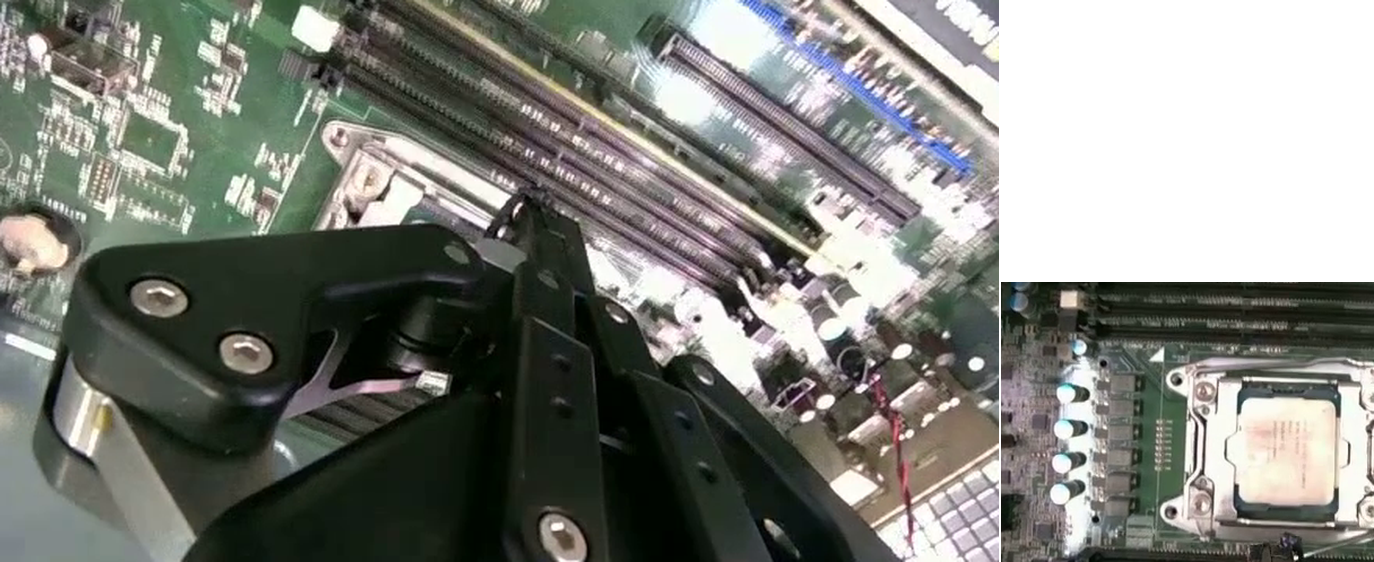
**How far does the camera sit from the cpu at (1288, 452) in centimeters? A rough figure will do.**
18

**How far back from the lens is the point at (1156, 314) in centimeters? A rough figure will do.**
19

**Not the pixel distance, the real one: how far is the point at (1036, 488) from the point at (1228, 358) in centimeters? A rough figure will do.**
10

**camera to the point at (1220, 375) distance pls
(in centimeters) A rough figure will do.**
19

**From this vantage point, how far off is the point at (1284, 440) in centimeters? A rough figure will do.**
18

**How far from the point at (1220, 375) is the point at (1284, 440) in centimeters? A rough figure will do.**
4

**Depth of the point at (1036, 488) from the viewer in centimeters? A rough figure will do.**
20

